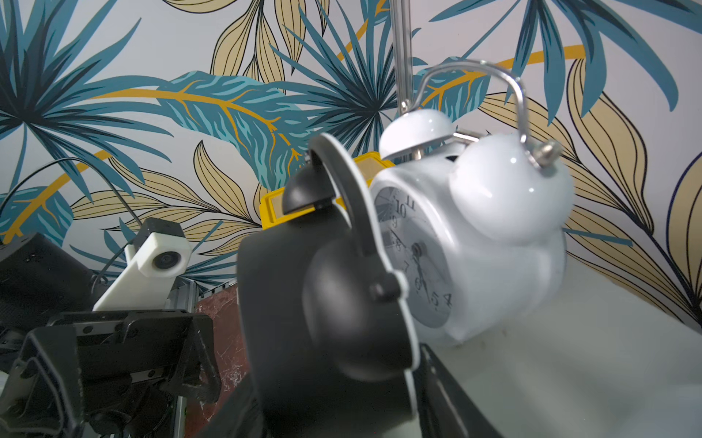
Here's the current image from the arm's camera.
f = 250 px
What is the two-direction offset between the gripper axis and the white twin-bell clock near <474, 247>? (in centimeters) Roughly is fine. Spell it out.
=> Right by four centimetres; up by four centimetres.
